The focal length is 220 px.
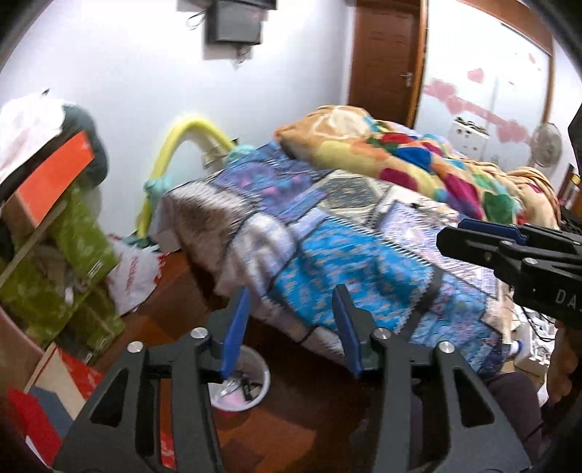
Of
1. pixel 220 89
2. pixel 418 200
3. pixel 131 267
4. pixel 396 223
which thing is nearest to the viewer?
pixel 396 223

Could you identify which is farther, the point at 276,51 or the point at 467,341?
the point at 276,51

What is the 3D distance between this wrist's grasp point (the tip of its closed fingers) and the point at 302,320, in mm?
297

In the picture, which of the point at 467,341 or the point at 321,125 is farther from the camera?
the point at 321,125

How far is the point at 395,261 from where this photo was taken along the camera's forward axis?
1.274 feet

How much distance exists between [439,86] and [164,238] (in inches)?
98.20

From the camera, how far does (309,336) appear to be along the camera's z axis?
410 millimetres

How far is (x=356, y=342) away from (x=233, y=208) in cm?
38.6

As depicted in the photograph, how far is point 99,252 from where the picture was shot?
455mm

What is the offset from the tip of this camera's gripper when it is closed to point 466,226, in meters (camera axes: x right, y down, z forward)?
(0.134, -0.041, 0.002)

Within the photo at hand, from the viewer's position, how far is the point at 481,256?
0.303ft

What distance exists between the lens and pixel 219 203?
445 mm

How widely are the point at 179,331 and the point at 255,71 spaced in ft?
5.263

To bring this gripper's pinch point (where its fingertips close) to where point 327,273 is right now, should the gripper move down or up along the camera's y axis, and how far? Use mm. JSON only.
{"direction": "down", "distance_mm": 35}

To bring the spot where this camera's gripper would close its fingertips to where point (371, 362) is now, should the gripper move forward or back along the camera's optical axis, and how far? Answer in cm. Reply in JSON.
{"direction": "back", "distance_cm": 5.8}

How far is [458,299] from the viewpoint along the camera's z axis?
318 mm

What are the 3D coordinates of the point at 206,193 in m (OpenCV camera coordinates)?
(-0.202, -0.099, 0.496)

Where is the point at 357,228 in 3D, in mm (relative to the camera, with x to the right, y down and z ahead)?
(138, -13, 457)

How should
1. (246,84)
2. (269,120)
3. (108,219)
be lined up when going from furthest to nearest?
1. (269,120)
2. (246,84)
3. (108,219)

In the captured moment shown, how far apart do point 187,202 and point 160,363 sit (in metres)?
0.468

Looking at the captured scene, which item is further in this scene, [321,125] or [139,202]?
[139,202]

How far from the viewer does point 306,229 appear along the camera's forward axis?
1.462ft

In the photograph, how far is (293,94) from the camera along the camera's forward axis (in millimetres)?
1736

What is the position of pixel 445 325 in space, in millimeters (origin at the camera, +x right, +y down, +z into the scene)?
(291, 172, 323)

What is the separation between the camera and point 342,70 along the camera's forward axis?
2354mm

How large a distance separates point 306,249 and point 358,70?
299.3cm

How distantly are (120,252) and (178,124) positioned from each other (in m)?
0.709
